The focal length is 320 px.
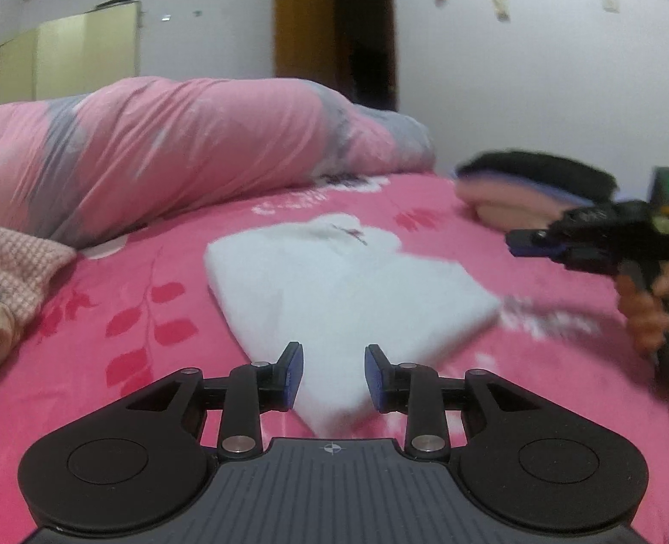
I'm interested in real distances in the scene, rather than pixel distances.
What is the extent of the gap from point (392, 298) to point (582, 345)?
190mm

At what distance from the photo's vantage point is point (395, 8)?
1570mm

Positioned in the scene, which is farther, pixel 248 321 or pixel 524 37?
pixel 524 37

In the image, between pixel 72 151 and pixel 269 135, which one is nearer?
pixel 72 151

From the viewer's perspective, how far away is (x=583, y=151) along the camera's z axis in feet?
3.333

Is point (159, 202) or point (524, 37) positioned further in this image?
point (524, 37)

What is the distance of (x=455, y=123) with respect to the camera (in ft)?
5.172

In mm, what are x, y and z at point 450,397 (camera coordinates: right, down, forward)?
(36, 38, 89)

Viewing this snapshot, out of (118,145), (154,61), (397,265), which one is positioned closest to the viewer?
(397,265)

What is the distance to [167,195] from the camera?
0.532 m

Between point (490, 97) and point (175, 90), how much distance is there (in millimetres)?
1496

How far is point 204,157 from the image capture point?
53.4 centimetres

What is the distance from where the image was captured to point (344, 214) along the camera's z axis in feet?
1.921

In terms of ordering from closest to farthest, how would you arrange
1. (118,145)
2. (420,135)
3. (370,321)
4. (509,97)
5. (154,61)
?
(370,321), (118,145), (420,135), (509,97), (154,61)

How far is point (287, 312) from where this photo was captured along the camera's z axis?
0.893 ft

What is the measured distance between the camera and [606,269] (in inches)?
8.33

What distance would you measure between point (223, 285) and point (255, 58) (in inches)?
93.77

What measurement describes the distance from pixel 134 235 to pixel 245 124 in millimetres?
301

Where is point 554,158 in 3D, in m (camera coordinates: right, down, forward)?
(0.415, -0.216, 0.472)

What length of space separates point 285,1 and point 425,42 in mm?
1030

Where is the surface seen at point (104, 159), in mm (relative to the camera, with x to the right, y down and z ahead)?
(-389, -192, 416)

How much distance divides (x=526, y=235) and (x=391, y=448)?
25.1 cm

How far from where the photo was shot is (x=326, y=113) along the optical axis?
71.4cm
